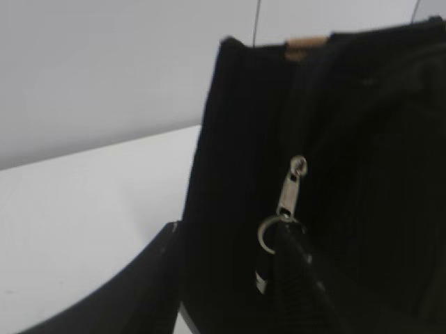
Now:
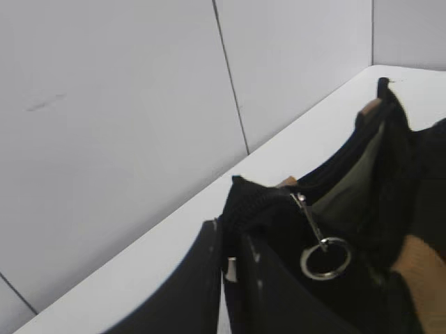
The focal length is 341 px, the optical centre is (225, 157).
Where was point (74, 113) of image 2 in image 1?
out of view
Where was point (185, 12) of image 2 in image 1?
out of view
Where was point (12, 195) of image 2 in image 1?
out of view
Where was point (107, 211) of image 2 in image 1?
[79, 112]
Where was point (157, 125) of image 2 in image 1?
[166, 46]
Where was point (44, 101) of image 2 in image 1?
out of view
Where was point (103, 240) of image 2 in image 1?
[62, 143]
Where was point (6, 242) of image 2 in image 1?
out of view
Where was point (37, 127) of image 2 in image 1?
out of view
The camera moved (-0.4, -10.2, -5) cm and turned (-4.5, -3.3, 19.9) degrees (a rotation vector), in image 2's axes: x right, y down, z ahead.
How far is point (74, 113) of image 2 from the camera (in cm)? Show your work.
Match in image 1: out of view, so can't triangulate
Depth by eye: about 41.1 cm
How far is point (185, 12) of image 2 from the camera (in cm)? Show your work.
Match in image 1: out of view, so can't triangulate
Depth by eye: about 46.9 cm
